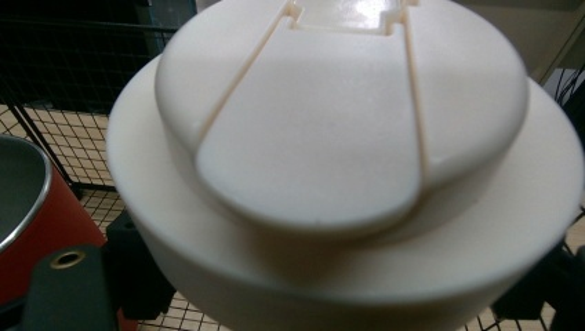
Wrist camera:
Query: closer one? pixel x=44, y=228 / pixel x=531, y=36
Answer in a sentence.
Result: It's pixel x=44, y=228.
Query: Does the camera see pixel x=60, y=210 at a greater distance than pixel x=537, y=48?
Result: No.
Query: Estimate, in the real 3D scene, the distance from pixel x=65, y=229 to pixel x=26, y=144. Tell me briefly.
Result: 4.2 cm
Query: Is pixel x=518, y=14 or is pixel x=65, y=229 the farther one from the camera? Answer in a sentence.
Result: Pixel x=518, y=14 lies farther out.
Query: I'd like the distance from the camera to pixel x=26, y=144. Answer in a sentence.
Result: It's 12.4 cm away.
